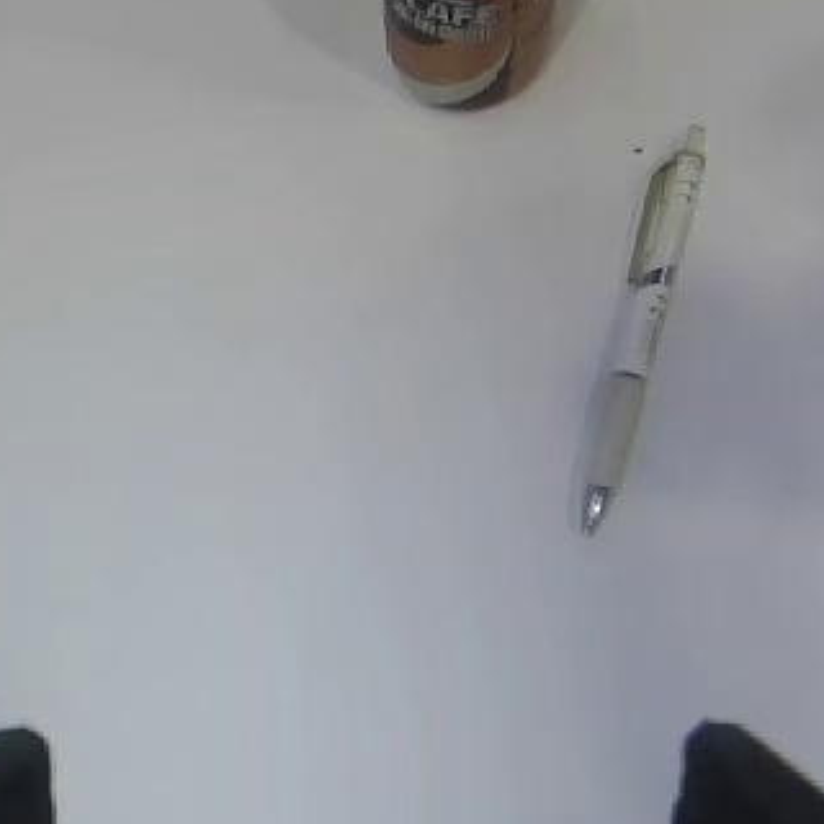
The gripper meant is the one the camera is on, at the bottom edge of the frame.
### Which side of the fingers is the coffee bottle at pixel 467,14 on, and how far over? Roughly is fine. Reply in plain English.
The off-center distance of the coffee bottle at pixel 467,14 from the gripper centerline is 35 millimetres right.

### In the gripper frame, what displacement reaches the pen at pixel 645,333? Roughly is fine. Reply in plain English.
The fingertips will meet the pen at pixel 645,333 after a gripper-frame move of 96 millimetres right, 30 millimetres down and 303 millimetres forward.

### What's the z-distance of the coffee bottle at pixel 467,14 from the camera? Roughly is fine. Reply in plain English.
The coffee bottle at pixel 467,14 appears at a camera distance of 390 millimetres.

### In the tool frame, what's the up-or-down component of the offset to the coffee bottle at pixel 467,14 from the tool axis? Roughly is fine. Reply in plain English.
The gripper's vertical error to the coffee bottle at pixel 467,14, expressed in its own frame, is 67 millimetres up.

